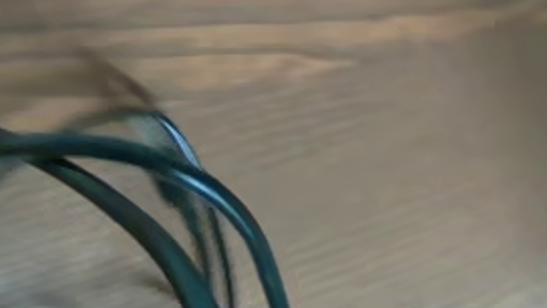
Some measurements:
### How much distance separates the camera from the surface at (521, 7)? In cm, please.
40.9 cm

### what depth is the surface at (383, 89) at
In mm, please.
350 mm

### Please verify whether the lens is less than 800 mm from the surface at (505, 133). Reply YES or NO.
YES

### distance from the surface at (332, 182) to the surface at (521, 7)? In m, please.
0.181 m

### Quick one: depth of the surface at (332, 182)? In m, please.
0.328 m

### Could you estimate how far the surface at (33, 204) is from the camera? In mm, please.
260 mm

